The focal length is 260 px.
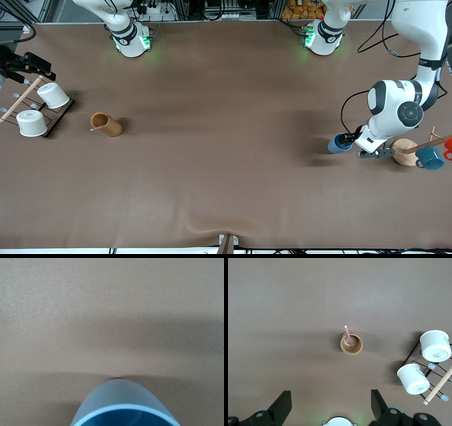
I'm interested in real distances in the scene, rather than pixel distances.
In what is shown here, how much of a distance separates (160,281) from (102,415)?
0.444 feet

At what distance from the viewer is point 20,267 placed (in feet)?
0.752

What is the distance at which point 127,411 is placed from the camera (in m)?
0.246

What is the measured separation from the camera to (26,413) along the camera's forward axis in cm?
24.6

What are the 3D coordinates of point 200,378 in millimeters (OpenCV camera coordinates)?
(83, 35, 247)

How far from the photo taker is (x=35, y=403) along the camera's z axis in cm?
24.5

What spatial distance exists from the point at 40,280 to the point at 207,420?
0.206 m

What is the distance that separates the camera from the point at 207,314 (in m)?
0.240

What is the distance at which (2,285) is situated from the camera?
0.230m

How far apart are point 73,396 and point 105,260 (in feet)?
0.419

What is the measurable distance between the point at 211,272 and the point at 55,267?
0.135 m

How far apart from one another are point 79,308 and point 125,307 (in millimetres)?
41

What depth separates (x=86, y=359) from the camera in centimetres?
24.1

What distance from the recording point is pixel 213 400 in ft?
0.821

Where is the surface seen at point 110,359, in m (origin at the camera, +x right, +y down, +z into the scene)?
(-0.002, 0.016, 0.242)

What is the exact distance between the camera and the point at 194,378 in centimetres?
24.7

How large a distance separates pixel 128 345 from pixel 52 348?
7.1 cm

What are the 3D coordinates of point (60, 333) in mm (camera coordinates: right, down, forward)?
(-47, -8, 237)
